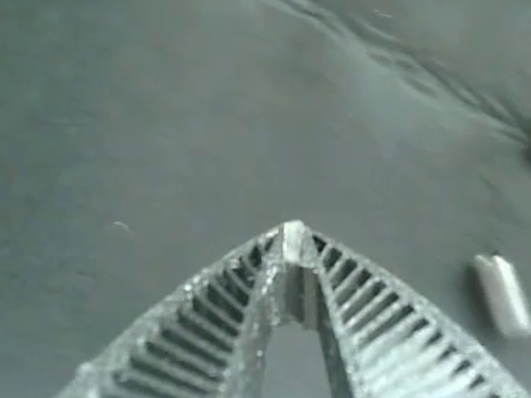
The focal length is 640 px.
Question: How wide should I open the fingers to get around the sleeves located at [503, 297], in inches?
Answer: Approx. 0.6 in.

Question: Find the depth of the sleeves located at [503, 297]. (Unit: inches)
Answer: Approx. 10.6 in.

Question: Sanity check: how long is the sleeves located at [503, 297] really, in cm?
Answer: Approx. 3.6 cm.

